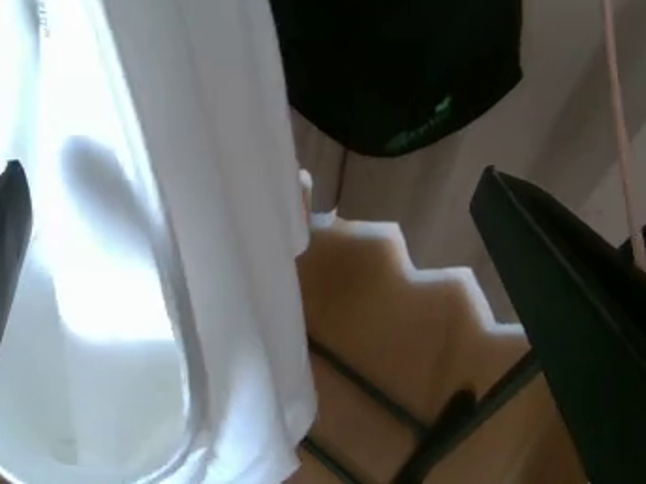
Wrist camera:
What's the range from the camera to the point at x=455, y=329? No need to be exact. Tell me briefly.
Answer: It's roughly 133 cm from the lens.
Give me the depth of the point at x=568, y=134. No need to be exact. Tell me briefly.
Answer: It's roughly 97 cm from the lens.
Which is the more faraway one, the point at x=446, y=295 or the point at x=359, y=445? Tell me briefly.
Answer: I think the point at x=446, y=295.
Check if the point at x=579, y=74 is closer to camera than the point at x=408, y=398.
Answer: Yes
